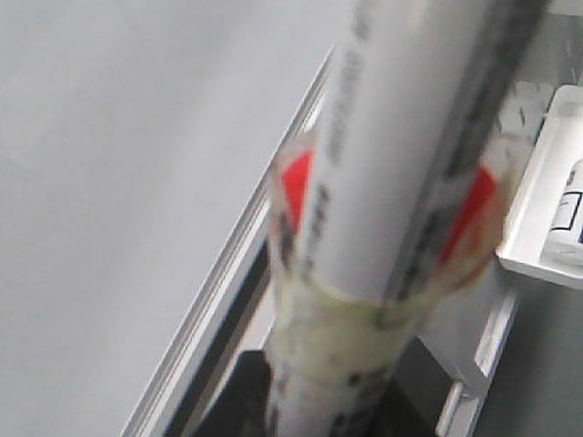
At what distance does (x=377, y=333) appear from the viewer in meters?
0.07

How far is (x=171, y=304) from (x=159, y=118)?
0.08m

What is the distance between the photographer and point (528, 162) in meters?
0.64

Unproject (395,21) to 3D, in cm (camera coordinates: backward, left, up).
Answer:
(-4.6, -0.7, 1.3)

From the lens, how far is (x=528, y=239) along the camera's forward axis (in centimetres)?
60.6

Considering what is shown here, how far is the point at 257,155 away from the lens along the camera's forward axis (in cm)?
30.2

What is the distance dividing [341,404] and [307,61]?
10.20 inches

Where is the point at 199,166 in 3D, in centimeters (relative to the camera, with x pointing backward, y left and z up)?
(-27.4, 3.7, 2.1)

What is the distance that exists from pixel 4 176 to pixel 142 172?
5.3 centimetres

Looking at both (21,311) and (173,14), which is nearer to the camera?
(21,311)

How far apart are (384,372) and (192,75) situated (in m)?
0.20

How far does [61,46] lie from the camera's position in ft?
0.70

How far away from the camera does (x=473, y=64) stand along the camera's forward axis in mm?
46

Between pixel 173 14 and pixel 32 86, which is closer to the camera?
pixel 32 86

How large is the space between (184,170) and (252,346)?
99mm

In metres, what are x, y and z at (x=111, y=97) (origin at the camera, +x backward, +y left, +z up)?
(-0.232, 0.061, 0.041)

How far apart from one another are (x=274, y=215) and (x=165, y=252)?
20.4 centimetres

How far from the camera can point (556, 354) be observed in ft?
3.04

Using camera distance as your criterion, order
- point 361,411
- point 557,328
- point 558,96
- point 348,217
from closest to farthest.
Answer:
point 348,217
point 361,411
point 558,96
point 557,328

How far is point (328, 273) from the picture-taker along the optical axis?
6.3cm

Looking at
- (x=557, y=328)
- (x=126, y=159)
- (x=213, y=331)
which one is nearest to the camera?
(x=126, y=159)

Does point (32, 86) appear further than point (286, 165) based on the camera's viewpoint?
Yes

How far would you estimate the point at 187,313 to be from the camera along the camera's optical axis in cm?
28.7
